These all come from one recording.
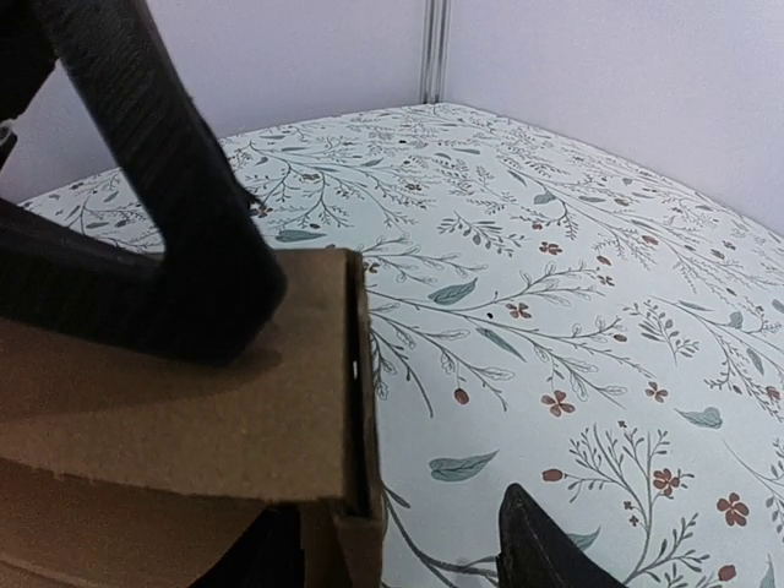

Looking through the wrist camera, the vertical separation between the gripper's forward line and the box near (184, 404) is 5.3 centimeters up.
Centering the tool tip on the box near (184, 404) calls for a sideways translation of 2.8 centimeters left.
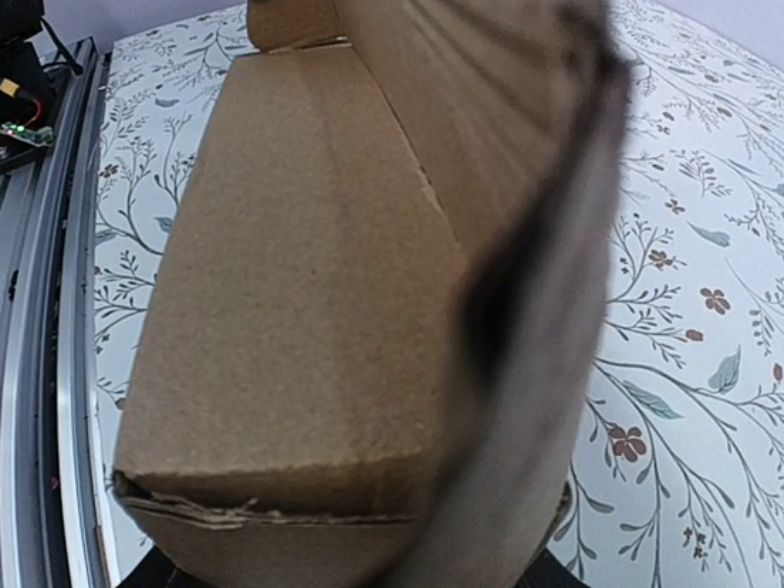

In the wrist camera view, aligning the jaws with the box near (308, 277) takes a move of 0.6 centimeters left and 5.5 centimeters up.
